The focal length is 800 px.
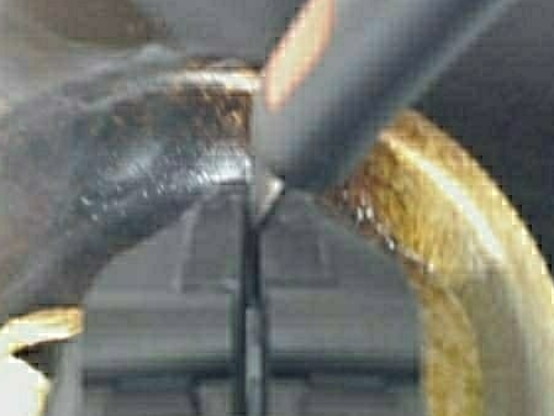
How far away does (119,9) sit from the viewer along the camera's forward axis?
0.283m

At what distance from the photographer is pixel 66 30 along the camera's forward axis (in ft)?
0.938

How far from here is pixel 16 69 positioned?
289mm

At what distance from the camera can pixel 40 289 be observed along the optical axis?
9.14 inches

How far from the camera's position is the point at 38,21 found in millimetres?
293

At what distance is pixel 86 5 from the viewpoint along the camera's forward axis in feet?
0.937

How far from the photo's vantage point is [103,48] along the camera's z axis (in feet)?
0.918
